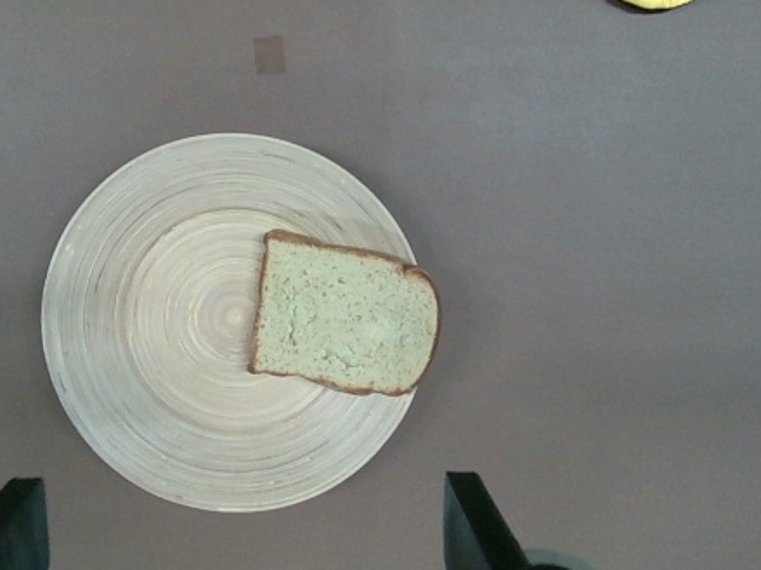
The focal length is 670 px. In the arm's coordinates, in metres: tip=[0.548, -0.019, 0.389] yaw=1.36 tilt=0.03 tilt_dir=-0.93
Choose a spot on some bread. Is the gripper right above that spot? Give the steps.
Bread: at (345, 314)
Spot straight below the gripper: (286, 265)
Offset right in the image ≈ 0.045 m
Offset up in the image ≈ -0.037 m
Image right, in the arm's axes = (cos(yaw), sin(yaw)) = (cos(1.36), sin(1.36)) = (0.209, 0.978)
Image up, in the arm's axes = (-sin(yaw), cos(yaw)) = (-0.978, 0.209)
Move = offset right * image right + offset up * image up = 0.045 * (0.209, 0.978) + (-0.037) * (-0.978, 0.209) = (0.046, 0.036) m
Goal = tip + move = (0.548, -0.019) + (0.046, 0.036) = (0.594, 0.017) m
Length of the move = sqrt(0.046^2 + 0.036^2) = 0.058 m
Lined up (within 0.02 m)? 0.058 >= 0.02, so no
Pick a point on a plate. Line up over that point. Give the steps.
Plate: at (153, 274)
Spot straight below the gripper: (286, 265)
Offset right in the image ≈ -0.109 m
Offset up in the image ≈ -0.010 m
Image right, in the arm's axes = (cos(yaw), sin(yaw)) = (cos(1.36), sin(1.36)) = (0.209, 0.978)
Image up, in the arm's axes = (-sin(yaw), cos(yaw)) = (-0.978, 0.209)
Move = offset right * image right + offset up * image up = -0.109 * (0.209, 0.978) + (-0.010) * (-0.978, 0.209) = (-0.013, -0.109) m
Goal = tip + move = (0.548, -0.019) + (-0.013, -0.109) = (0.535, -0.128) m
Length of the move = sqrt((-0.013)^2 + (-0.109)^2) = 0.110 m
Lined up already (within 0.02 m)? 0.110 >= 0.02, so no
